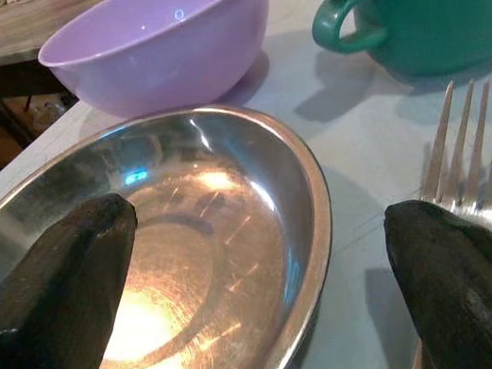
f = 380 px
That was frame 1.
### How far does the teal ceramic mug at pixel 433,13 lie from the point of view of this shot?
5.9 inches.

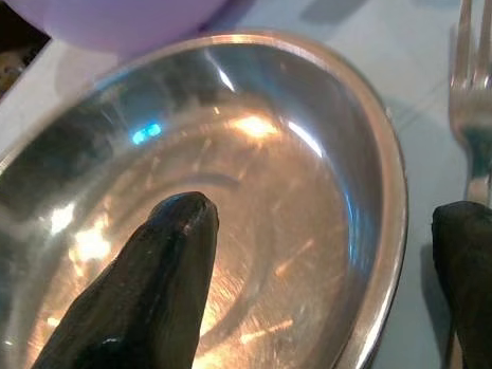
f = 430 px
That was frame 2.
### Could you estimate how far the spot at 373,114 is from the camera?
4.3 inches.

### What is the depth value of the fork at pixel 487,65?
5.0 inches.

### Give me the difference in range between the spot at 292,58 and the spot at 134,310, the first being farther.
3.0 inches.

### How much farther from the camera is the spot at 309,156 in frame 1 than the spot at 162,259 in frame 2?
2.1 inches.

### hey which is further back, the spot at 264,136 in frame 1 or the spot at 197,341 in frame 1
The spot at 264,136 in frame 1.

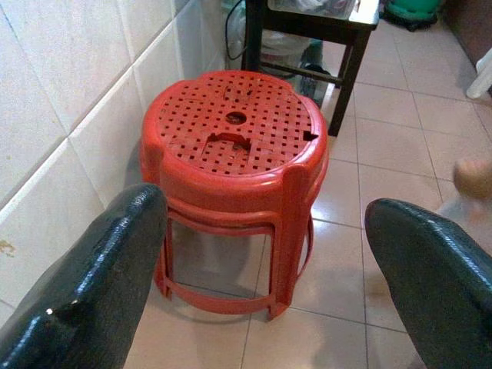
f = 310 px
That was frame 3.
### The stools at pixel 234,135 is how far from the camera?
18.7 inches.

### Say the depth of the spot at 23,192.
14.0 inches.

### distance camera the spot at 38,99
13.7 inches.

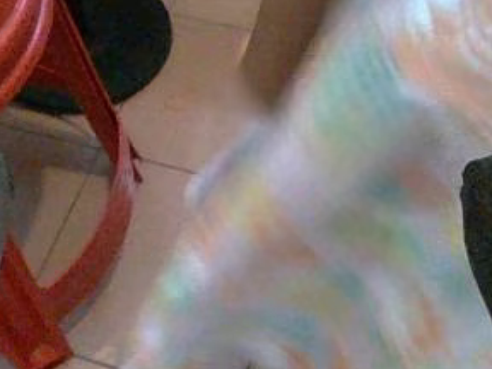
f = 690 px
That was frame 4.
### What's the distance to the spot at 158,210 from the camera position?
34.7 inches.

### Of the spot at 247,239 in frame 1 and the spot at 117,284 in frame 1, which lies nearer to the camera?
The spot at 117,284 in frame 1.

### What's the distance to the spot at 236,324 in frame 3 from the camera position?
29.6 inches.

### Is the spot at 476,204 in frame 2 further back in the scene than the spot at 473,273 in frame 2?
Yes.

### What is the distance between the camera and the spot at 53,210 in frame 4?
34.5 inches.

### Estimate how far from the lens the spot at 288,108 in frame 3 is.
20.7 inches.

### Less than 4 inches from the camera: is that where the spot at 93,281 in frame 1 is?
Yes.

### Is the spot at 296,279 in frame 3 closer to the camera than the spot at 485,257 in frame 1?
No.

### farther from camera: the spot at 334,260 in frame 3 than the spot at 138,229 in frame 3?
Yes.

